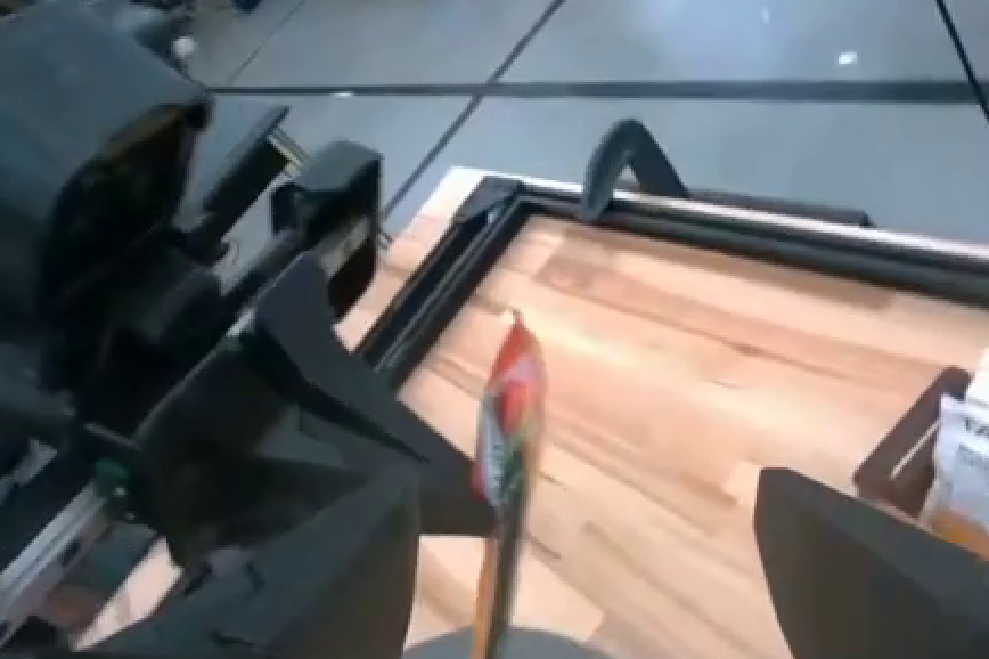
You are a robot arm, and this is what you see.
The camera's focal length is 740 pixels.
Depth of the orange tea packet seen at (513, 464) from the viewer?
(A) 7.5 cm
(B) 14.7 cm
(B) 14.7 cm

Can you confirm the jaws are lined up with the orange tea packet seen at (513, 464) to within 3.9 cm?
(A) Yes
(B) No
(A) Yes

